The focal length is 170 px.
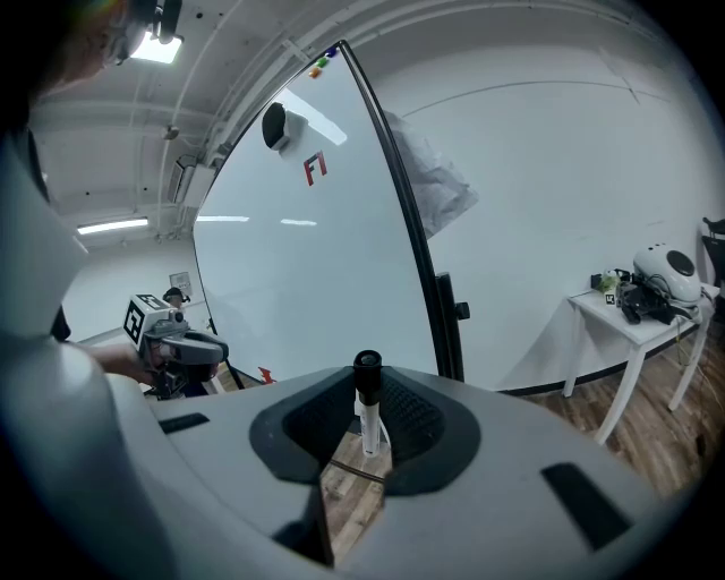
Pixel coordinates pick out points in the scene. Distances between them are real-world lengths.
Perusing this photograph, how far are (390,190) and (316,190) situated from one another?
5.74 inches

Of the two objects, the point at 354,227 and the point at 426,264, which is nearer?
the point at 426,264

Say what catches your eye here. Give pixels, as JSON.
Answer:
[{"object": "marker", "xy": [368, 426]}]

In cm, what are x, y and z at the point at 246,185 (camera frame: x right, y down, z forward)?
(-34.7, -29.5, 39.3)

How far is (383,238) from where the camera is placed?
0.836ft

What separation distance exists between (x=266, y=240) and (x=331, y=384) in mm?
417

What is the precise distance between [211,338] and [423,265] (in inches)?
13.70

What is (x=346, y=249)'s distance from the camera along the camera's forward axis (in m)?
0.288

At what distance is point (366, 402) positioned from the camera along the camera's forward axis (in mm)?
106

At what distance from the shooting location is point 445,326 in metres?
0.227

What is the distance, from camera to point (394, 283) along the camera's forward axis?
0.262m

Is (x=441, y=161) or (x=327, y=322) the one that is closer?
(x=441, y=161)

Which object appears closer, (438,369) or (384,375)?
(384,375)

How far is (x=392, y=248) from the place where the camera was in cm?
25.2

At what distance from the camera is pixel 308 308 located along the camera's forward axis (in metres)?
0.363

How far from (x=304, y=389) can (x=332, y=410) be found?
2.2 centimetres

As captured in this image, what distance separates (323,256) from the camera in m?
0.313

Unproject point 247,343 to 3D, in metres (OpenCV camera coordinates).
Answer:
(-0.480, 0.232, 0.593)
